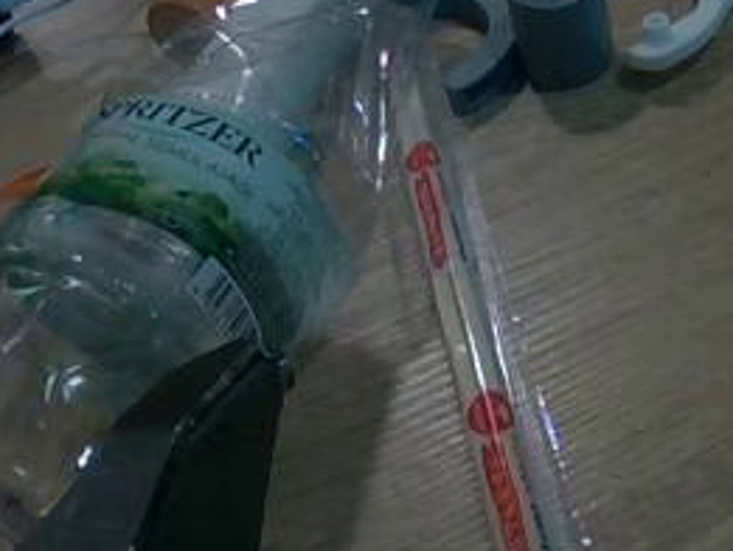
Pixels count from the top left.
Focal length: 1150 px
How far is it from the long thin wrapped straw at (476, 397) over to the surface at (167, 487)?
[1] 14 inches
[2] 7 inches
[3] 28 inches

2

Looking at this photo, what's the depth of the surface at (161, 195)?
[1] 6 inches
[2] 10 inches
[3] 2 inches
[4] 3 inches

2

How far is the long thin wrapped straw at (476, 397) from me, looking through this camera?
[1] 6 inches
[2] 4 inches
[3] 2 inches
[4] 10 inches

4

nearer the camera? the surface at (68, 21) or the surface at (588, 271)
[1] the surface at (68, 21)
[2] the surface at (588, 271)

2

